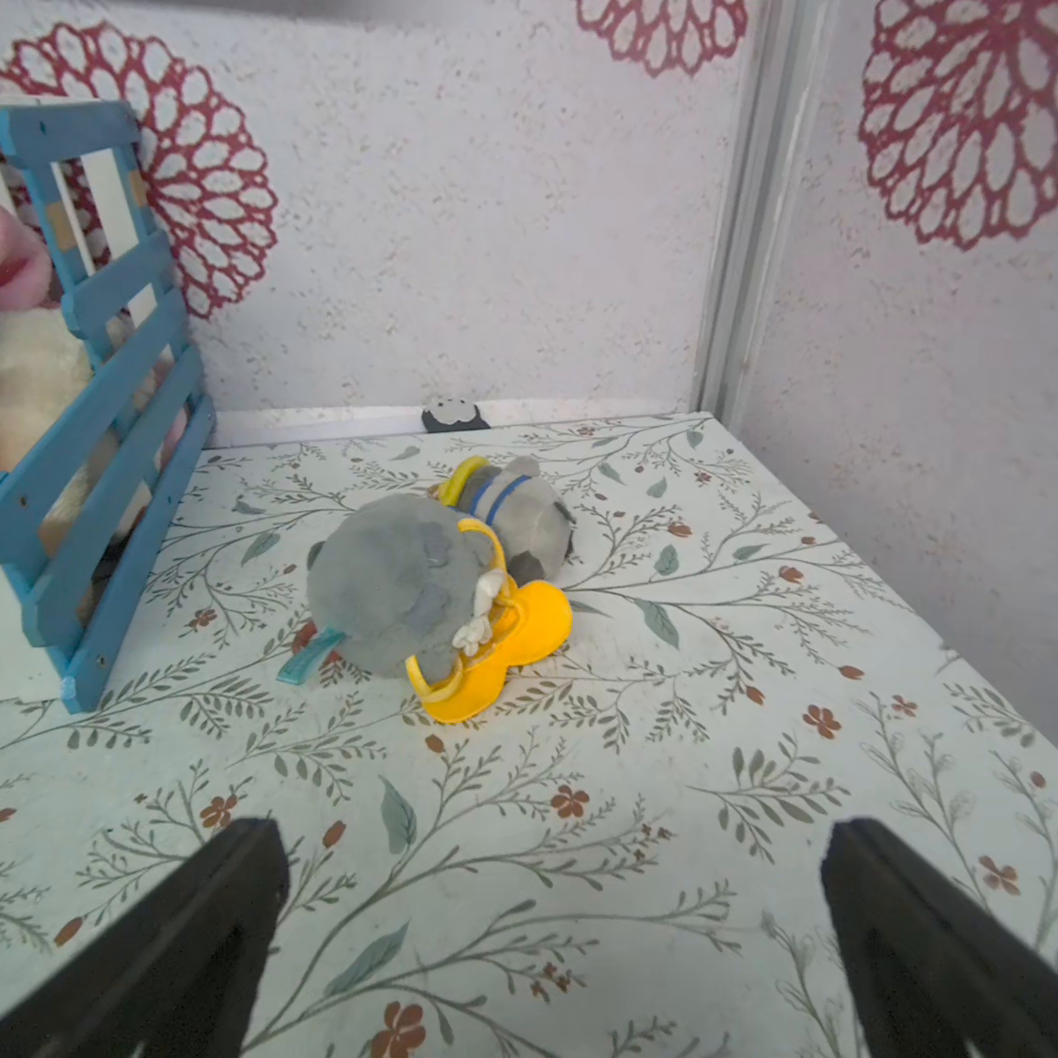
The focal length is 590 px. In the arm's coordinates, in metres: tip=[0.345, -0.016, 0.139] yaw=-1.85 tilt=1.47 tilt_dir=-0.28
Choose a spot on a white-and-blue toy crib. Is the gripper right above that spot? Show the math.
White-and-blue toy crib: pixel (82, 511)
Where the gripper would land: below the image
Offset right in the image ≈ -0.220 m
Offset up in the image ≈ 0.181 m
Image right, in the arm's axes = (cos(yaw), sin(yaw)) = (cos(-1.85), sin(-1.85)) = (-0.276, -0.961)
Image up, in the arm's axes = (-sin(yaw), cos(yaw)) = (0.961, -0.276)
Move = offset right · image right + offset up · image up = -0.220 · (-0.276, -0.961) + 0.181 · (0.961, -0.276) = (0.235, 0.161) m
Goal = tip + move = (0.345, -0.016) + (0.235, 0.161) = (0.580, 0.145) m
Distance to move = √(0.235² + 0.161²) = 0.285 m
Lined up (within 0.02 m)? 0.285 ≥ 0.02, so no
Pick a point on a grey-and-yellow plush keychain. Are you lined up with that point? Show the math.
Grey-and-yellow plush keychain: pixel (439, 587)
Where the gripper would land: below the image
Offset right in the image ≈ -0.046 m
Offset up in the image ≈ 0.144 m
Image right, in the arm's axes = (cos(yaw), sin(yaw)) = (cos(-1.85), sin(-1.85)) = (-0.276, -0.961)
Image up, in the arm's axes = (-sin(yaw), cos(yaw)) = (0.961, -0.276)
Move = offset right · image right + offset up · image up = -0.046 · (-0.276, -0.961) + 0.144 · (0.961, -0.276) = (0.151, 0.004) m
Goal = tip + move = (0.345, -0.016) + (0.151, 0.004) = (0.496, -0.012) m
Distance to move = √(0.151² + 0.004²) = 0.151 m
Lined up (within 0.02 m)? 0.151 ≥ 0.02, so no
